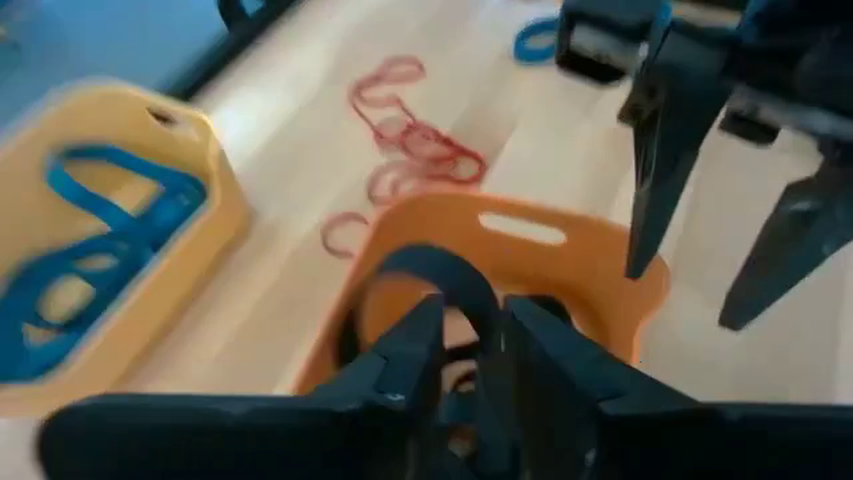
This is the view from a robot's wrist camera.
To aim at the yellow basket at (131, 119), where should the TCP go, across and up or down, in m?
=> 0.227 m to the left and 0.035 m up
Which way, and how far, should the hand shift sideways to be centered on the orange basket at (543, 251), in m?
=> 0.052 m to the right
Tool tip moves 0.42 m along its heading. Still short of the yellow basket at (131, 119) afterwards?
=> no
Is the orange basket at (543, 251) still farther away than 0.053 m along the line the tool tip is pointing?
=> yes
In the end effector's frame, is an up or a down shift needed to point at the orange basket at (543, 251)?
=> down
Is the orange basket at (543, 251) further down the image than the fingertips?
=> no
